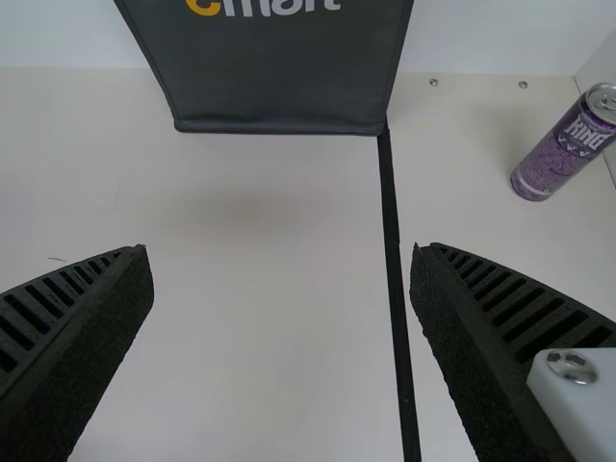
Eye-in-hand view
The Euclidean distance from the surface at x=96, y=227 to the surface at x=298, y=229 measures 25.7 cm.
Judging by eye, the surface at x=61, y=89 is 57.2 cm from the camera.
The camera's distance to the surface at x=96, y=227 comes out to 47.7 cm.
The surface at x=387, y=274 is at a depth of 45.6 cm.
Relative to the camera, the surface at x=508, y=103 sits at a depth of 57.5 cm.
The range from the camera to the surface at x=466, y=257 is 10.1 cm.
